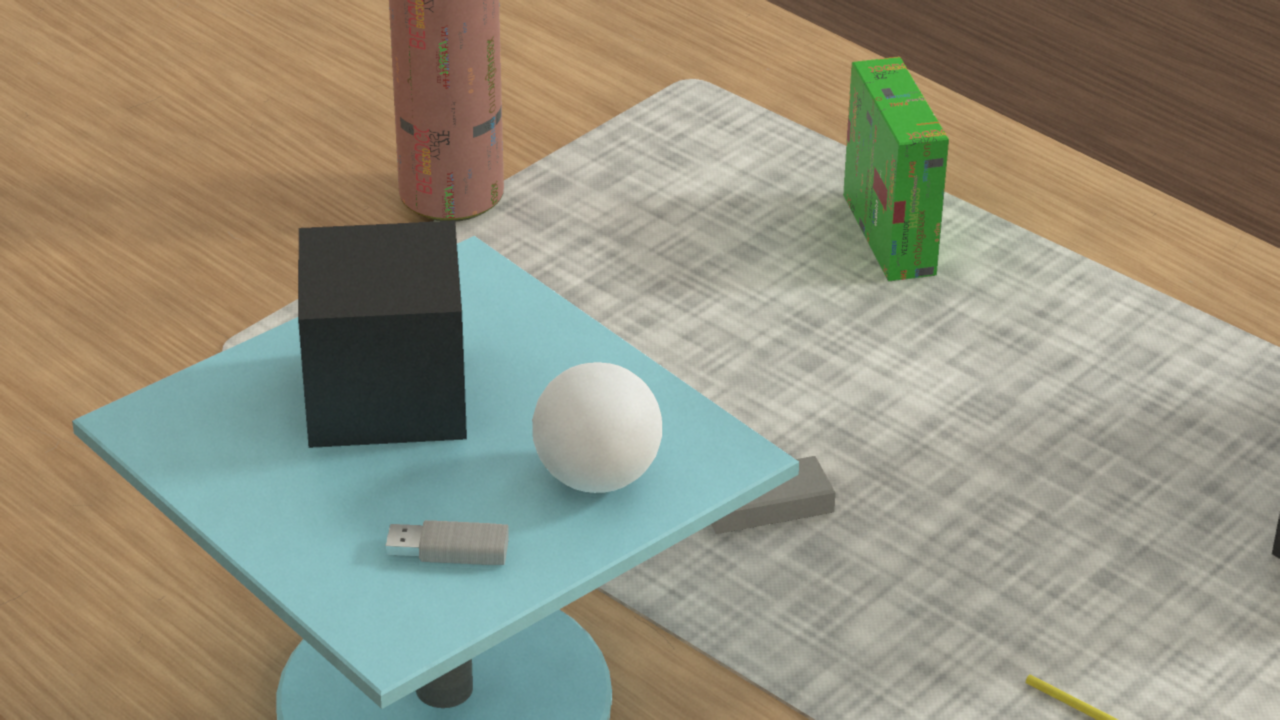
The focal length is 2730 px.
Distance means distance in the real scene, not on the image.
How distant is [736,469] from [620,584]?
16.4cm

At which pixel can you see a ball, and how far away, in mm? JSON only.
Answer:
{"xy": [597, 427], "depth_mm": 958}

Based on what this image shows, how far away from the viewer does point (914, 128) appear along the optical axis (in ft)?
4.237

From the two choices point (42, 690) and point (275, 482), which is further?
point (42, 690)

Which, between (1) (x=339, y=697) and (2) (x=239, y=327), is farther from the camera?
(2) (x=239, y=327)

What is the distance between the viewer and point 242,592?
1146 mm

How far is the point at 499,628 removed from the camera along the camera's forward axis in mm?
932

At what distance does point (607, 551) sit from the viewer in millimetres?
963

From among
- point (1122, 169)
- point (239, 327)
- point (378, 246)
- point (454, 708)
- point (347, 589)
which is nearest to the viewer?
point (347, 589)

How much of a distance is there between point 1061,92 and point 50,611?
6.235ft

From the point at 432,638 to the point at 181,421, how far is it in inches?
6.13

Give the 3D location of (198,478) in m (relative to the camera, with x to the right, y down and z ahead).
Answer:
(-0.161, 0.043, 0.994)

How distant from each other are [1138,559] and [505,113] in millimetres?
460

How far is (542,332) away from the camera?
3.503 ft

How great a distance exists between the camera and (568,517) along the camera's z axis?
97.8 cm

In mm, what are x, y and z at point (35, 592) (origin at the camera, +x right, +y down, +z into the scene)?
(-254, 98, 1145)

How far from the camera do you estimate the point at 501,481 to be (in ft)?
3.261

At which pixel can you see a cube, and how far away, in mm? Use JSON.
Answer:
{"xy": [381, 334], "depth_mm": 981}

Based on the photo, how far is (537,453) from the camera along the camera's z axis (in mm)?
1007
